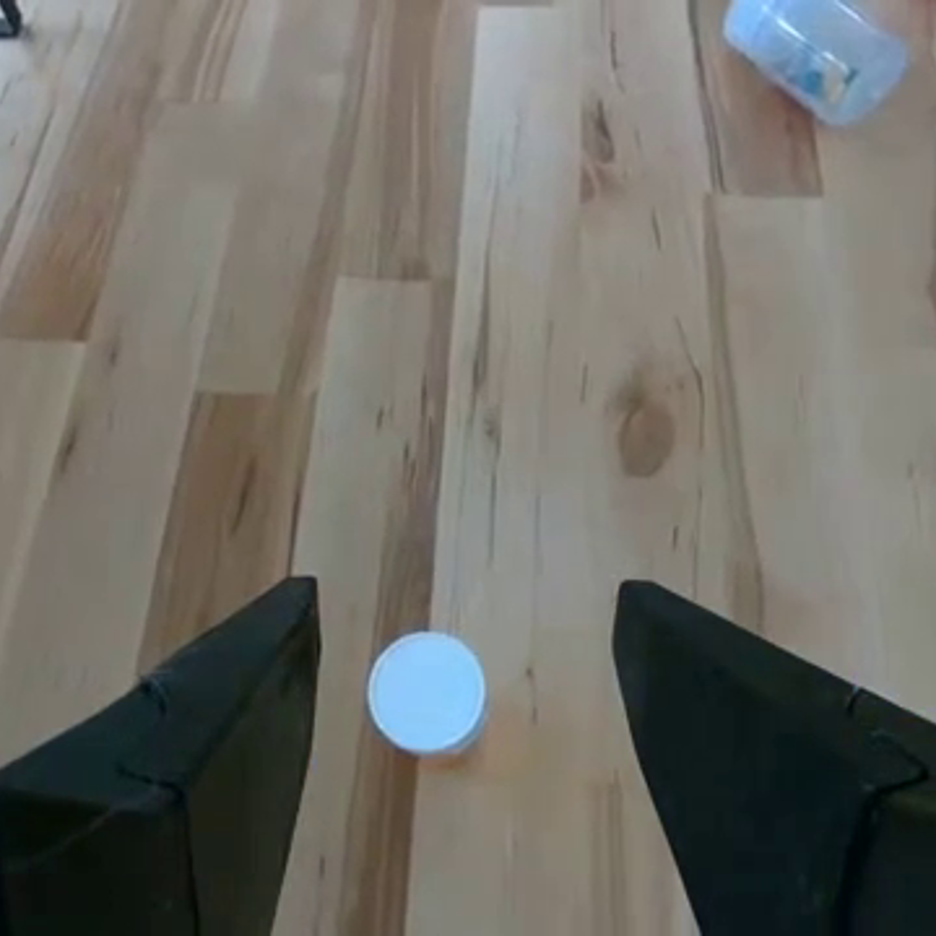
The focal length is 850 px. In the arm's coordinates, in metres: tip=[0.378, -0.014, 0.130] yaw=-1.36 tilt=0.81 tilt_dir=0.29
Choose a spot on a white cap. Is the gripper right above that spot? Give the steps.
White cap: at (427, 690)
Where the gripper would land: (486, 728)
Error right in the image ~ -0.013 m
Error up in the image ~ 0.008 m
Image right, in the arm's axes = (cos(yaw), sin(yaw)) = (cos(-1.36), sin(-1.36)) = (0.209, -0.978)
Image up, in the arm's axes = (-sin(yaw), cos(yaw)) = (0.978, 0.209)
Move = error right * image right + error up * image up = -0.013 * (0.209, -0.978) + 0.008 * (0.978, 0.209) = (0.005, 0.014) m
Target = tip + move = (0.378, -0.014) + (0.005, 0.014) = (0.383, 0.000) m
Length of the move = sqrt(0.005**2 + 0.014**2) = 0.015 m
Lined up (within 0.02 m)? 0.015 < 0.02, so yes
